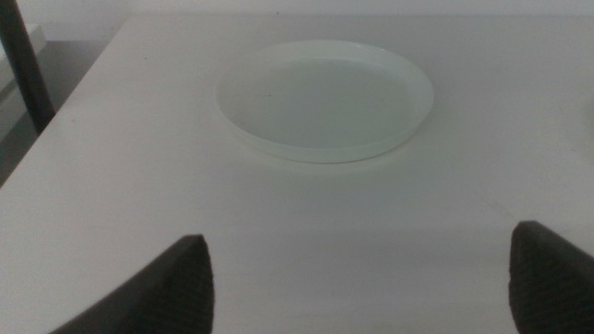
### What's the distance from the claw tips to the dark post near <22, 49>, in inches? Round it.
Around 14 in, I'd say.

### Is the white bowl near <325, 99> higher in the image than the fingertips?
Yes.

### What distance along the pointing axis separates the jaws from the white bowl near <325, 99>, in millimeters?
322 mm in the pointing direction.

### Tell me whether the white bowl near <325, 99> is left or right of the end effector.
Left, no doubt.

